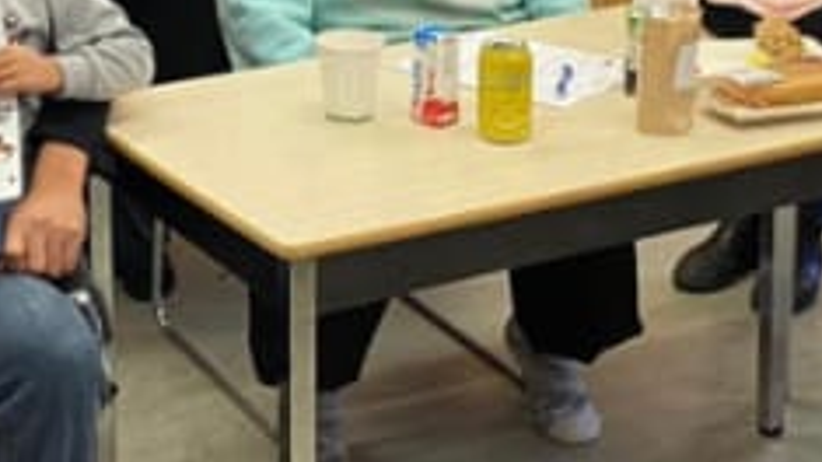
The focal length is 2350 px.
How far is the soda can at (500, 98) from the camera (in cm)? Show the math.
Edges: (505, 37), (504, 146)
Real span: about 12.5 cm
Span in the image = sqrt((505 - 504)^2 + (146 - 37)^2) = 109 px
Distance = focal length * real span / span in the image = 2350 * 12.5 / 109 = 269.5 cm
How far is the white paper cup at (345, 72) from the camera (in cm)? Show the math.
Edges: (349, 31), (349, 123)
Real span: about 10.9 cm
Span in the image = 123 - 31 = 92 px
Distance = focal length * real span / span in the image = 2350 * 10.9 / 92 = 278.4 cm
